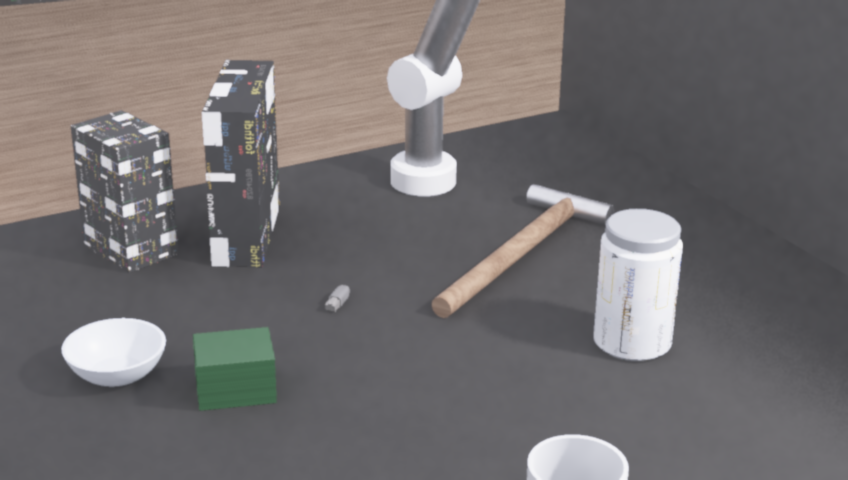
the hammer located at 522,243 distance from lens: 5.4 feet
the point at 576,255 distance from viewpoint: 5.4 feet
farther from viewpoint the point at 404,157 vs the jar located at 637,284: the point at 404,157
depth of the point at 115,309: 5.0 feet
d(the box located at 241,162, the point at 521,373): 1.3 feet
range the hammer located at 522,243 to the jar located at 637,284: 0.8 feet
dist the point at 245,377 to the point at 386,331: 0.7 feet
